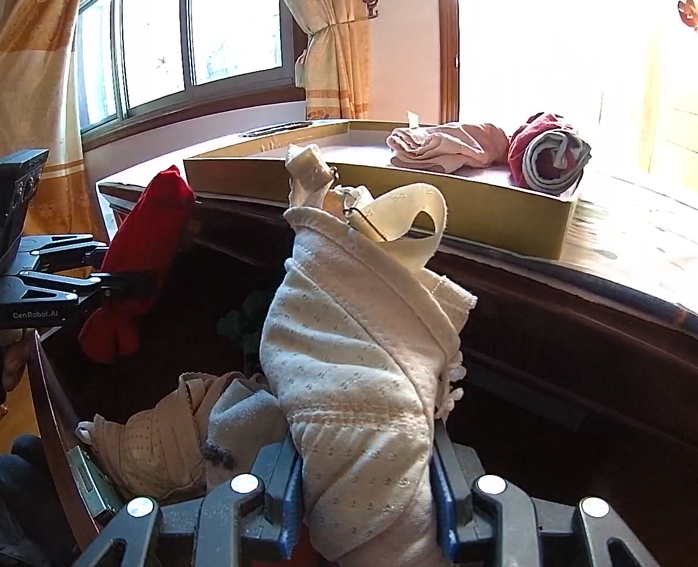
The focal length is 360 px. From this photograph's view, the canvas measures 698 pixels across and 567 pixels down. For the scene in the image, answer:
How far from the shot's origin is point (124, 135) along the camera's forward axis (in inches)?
59.37

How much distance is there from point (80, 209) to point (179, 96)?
36.18 inches

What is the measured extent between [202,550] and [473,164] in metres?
0.334

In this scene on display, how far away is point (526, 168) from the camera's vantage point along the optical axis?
0.666ft

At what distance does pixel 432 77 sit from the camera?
3.596 ft

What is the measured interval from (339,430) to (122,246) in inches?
10.46

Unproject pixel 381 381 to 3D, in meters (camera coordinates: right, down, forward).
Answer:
(0.008, 0.024, 0.086)

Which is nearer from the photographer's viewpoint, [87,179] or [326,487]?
[326,487]

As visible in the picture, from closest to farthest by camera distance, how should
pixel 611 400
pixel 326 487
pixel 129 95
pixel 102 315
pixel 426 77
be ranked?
pixel 326 487
pixel 611 400
pixel 102 315
pixel 426 77
pixel 129 95

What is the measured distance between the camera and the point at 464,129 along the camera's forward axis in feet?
1.067

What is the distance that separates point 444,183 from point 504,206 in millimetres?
29

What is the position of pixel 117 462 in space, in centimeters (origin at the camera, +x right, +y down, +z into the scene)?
(-13.4, 9.7, 15.2)

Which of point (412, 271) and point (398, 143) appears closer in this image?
point (412, 271)

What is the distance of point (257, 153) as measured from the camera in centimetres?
36.3

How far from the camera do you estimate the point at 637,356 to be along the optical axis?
0.358 feet

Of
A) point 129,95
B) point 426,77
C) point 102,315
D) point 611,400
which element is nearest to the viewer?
point 611,400

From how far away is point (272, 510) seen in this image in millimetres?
68

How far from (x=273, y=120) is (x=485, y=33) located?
0.882m

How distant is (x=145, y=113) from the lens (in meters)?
1.491

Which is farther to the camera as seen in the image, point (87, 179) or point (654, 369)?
point (87, 179)

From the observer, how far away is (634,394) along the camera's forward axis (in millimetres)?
113

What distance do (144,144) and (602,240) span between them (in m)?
1.913

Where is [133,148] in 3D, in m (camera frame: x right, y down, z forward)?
(-1.123, -0.738, 1.524)
